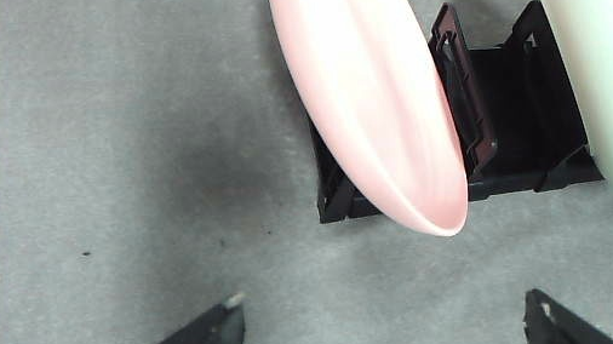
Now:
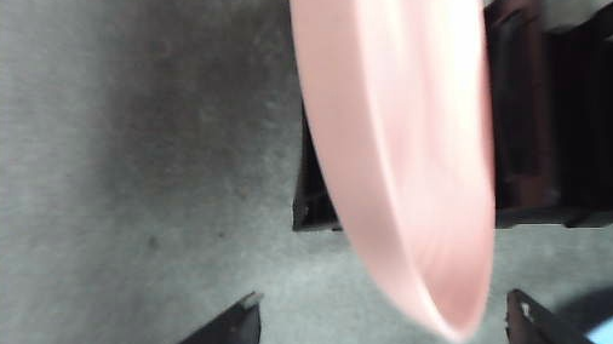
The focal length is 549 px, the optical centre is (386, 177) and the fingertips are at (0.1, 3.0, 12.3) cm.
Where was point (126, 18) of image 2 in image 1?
[181, 99]
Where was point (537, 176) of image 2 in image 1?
[483, 139]
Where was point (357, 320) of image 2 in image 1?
[382, 281]
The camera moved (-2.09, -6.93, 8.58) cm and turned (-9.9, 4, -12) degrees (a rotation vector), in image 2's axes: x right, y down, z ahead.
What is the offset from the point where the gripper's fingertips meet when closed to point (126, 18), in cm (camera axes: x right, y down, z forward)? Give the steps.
Match in image 1: (181, 99)
Lens distortion: small
Corrected for the turn = (181, 99) rotated by (9.9, -4, 12) degrees = (158, -54)
Shift in y = -54 - 18 = -72 px
Pixels from centre = -54 - 177 = -231 px
Depth = (focal length × move down - pixels from centre × move ahead) / shift = (549 × (-6.93) - (-231) × 8.58) / (-72) = (-3804.57 - (-1981.98)) / (-72) = -1822.59 / (-72) = 25.3 cm
Right of the camera = (x - centre x) × depth / focal length = (126 - 386) × 25.3 / 549 = -12.0 cm
Down from the camera = (y - centre y) × depth / focal length = (18 - 177) × 25.3 / 549 = -7.3 cm
Offset = (right, down, depth) - fingertips = (-12.0, -7.3, 25.3) - (0.1, 3.0, 12.3) = (-12.1, -10.3, 13.0) cm
Between the fingers? no
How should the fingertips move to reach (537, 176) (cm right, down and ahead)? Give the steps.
Match in image 1: (483, 139)
Lens distortion: small
Corrected for the turn = (483, 139) rotated by (9.9, -4, 12) degrees = (462, 61)
Shift in y = 61 - 176 = -115 px
Pixels from centre = 61 - 177 = -116 px
Depth = (focal length × move down - pixels from centre × move ahead) / shift = (549 × (-6.93) - (-116) × 8.58) / (-115) = (-3804.57 - (-995.28)) / (-115) = -2809.29 / (-115) = 24.4 cm
Right of the camera = (x - centre x) × depth / focal length = (537 - 386) × 24.4 / 549 = 6.7 cm
Down from the camera = (y - centre y) × depth / focal length = (176 - 177) × 24.4 / 549 = 0.0 cm
Offset = (right, down, depth) - fingertips = (6.7, 0.0, 24.4) - (0.1, 3.0, 12.3) = (6.6, -3.0, 12.1) cm
Between the fingers? no
